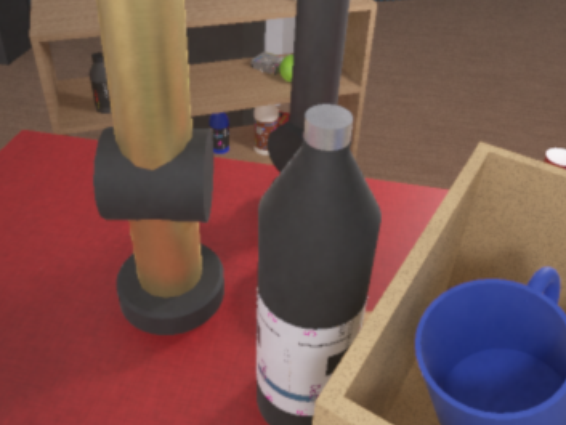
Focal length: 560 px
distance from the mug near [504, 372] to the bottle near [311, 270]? about 14.8 cm
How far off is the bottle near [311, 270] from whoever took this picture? about 38.0 cm
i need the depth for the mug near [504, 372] about 39.2 cm
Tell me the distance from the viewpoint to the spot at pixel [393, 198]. about 78.8 cm
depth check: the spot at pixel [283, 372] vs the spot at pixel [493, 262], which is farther the spot at pixel [493, 262]
